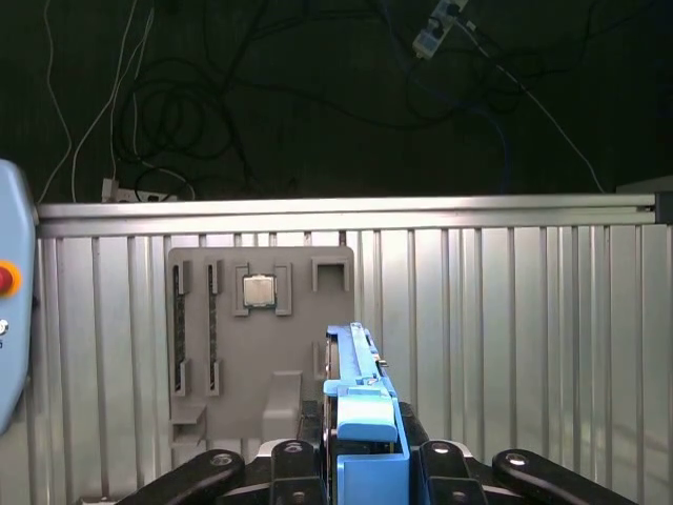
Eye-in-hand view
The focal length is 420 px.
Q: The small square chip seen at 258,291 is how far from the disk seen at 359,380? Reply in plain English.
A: Roughly 31.3 cm in a straight line.
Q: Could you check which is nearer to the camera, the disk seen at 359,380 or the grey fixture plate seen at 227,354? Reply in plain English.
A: Looks like the disk.
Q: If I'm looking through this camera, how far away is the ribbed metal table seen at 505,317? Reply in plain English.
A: About 48.9 cm.
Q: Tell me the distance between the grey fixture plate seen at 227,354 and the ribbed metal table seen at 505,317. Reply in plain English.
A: The distance is about 32.4 cm.
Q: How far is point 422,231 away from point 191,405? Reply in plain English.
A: I get 32.5 cm.
